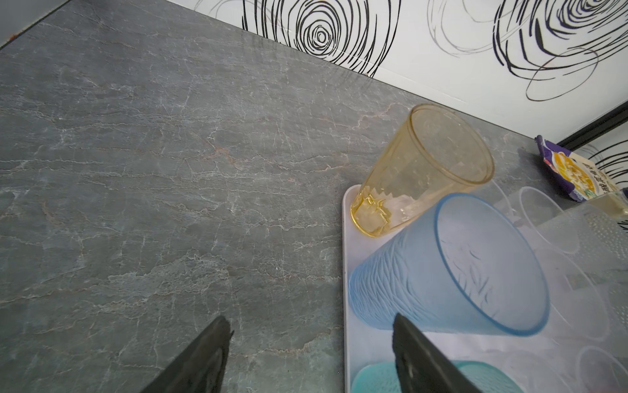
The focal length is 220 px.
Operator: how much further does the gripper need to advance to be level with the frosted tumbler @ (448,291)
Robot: 1.0 in
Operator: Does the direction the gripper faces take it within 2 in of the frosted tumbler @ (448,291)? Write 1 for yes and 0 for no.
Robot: 0
